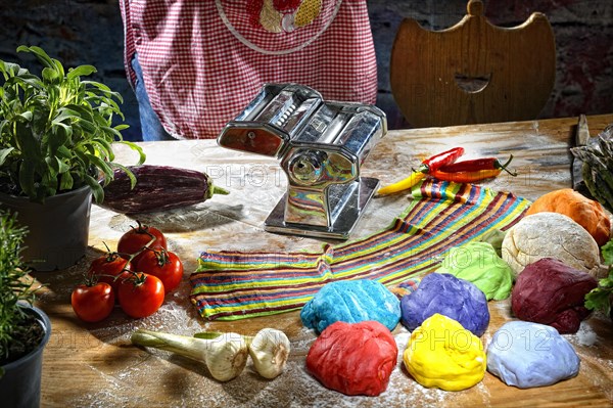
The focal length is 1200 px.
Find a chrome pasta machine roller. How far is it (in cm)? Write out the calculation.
Position in the image: (312, 155)
Endpoints: (267, 84), (352, 227)
Size in the image = √((352 − 267)² + (227 − 84)²) = 166 px
Real size ≈ 21.6 cm
Depth = focal length × real size / size in the image = 1200 × 21.6 / 166 = 156.1 cm
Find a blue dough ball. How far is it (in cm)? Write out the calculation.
Position in the image: (351, 305)
Endpoints: (302, 308), (398, 302)
Size in the image = √((398 − 302)² + (308 − 302)²) = 96 px
Real size ≈ 10.8 cm
Depth = focal length × real size / size in the image = 1200 × 10.8 / 96 = 135.0 cm
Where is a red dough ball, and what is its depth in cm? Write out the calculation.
Position in the image: (354, 358)
Endpoints: (307, 360), (397, 354)
Size in the image = √((397 − 307)² + (360 − 354)²) = 90 px
Real size ≈ 9.5 cm
Depth = focal length × real size / size in the image = 1200 × 9.5 / 90 = 126.7 cm
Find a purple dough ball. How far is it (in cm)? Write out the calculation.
Position in the image: (446, 303)
Endpoints: (402, 299), (486, 307)
Size in the image = √((486 − 402)² + (307 − 299)²) = 84 px
Real size ≈ 9.5 cm
Depth = focal length × real size / size in the image = 1200 × 9.5 / 84 = 135.7 cm
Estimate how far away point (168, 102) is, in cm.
214.6
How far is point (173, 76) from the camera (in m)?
2.104
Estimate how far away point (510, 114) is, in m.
2.159
